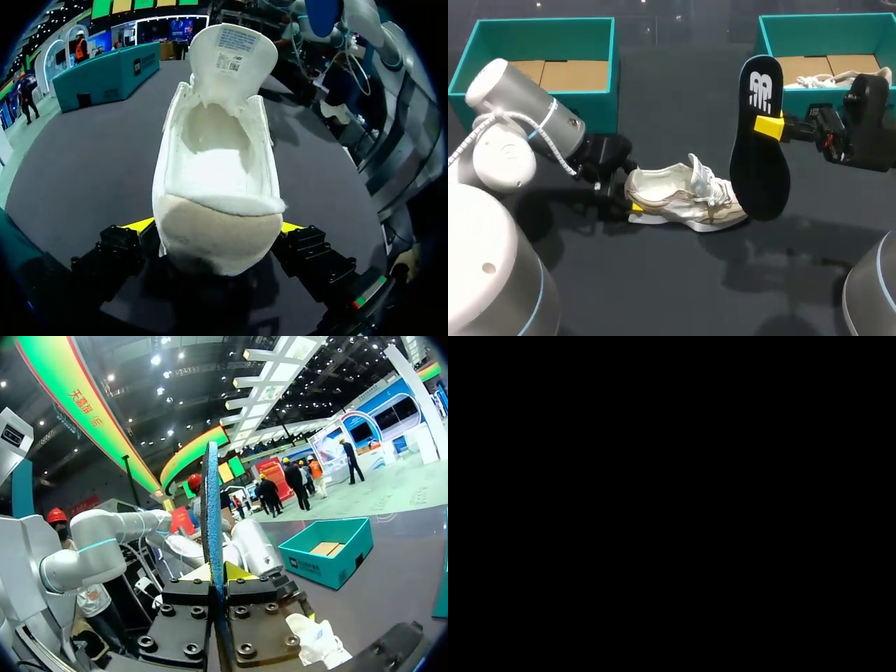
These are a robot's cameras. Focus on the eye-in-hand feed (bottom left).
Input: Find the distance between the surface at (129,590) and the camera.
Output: 5.3 feet
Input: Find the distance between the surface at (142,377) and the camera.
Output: 12.5 feet
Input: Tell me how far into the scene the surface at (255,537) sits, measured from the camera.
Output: 1.5 feet
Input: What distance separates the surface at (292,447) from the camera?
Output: 27.2 feet
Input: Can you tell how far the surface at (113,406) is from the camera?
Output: 13.8 feet
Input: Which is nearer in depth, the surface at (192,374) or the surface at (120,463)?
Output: The surface at (192,374)
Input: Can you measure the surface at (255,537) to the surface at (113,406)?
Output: 21.4 feet
